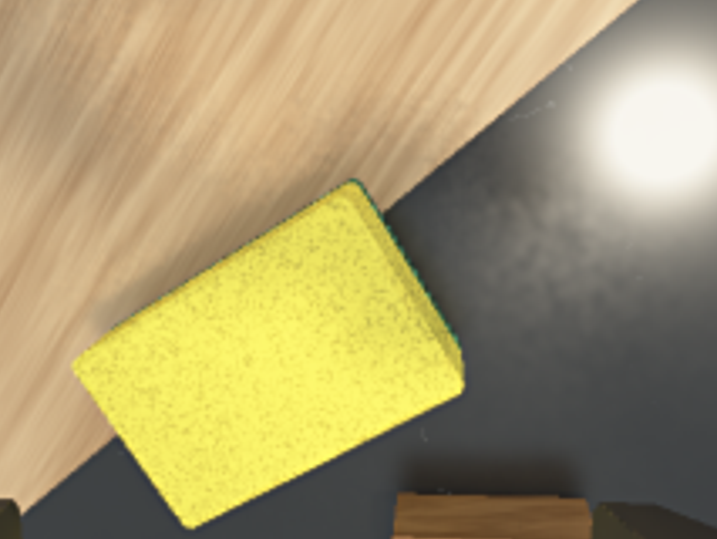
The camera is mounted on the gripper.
farther from viewpoint point column 557, row 463 vs the sponge at column 274, row 358: point column 557, row 463
point column 308, row 348 z distance from camera (millimetres): 219
distance camera to point column 102, row 240 (millimetres): 251
camera depth of point column 701, row 149 (millimetres): 229
range to point column 644, row 304 (millimetres): 240
camera depth of point column 651, row 325 (millimetres): 242
range to point column 341, row 365 (millimetres): 219
